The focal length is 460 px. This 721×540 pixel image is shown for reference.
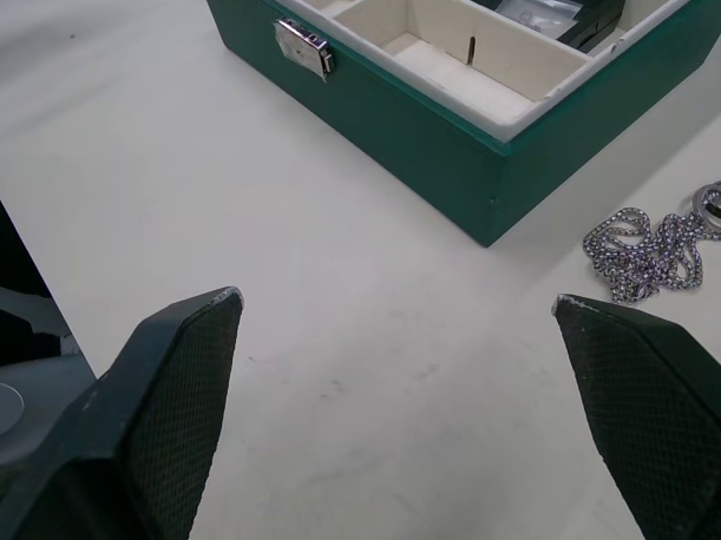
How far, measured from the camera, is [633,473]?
75mm

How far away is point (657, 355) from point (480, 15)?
0.21 m

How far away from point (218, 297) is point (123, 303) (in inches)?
5.47

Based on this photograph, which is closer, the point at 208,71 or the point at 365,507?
the point at 365,507

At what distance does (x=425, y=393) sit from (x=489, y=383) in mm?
24

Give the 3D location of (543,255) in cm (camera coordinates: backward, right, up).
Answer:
(-19.4, 7.7, 0.6)

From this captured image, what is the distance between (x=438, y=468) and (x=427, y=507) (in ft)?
0.04

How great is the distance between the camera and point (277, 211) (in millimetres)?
223

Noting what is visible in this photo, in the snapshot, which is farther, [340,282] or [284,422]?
[340,282]

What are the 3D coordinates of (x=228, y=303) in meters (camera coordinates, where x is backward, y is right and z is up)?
(-0.096, -0.027, -0.007)

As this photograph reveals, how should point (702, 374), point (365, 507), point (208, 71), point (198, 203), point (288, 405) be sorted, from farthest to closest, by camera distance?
point (208, 71), point (198, 203), point (288, 405), point (365, 507), point (702, 374)

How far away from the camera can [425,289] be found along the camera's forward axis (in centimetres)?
19.3

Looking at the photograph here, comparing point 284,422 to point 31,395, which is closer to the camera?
point 284,422

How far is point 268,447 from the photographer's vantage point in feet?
0.55

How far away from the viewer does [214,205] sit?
0.23m

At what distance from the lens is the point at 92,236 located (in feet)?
0.75

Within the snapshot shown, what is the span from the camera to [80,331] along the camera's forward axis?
0.661 feet

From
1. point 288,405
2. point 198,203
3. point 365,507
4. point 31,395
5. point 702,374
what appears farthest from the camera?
point 31,395

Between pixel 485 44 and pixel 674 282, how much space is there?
14.8 centimetres

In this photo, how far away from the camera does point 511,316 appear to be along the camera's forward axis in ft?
0.60

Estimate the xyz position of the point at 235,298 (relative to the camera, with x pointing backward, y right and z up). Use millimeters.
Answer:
(-101, -27, -6)

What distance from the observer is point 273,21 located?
22.5cm

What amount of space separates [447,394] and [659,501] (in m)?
0.10
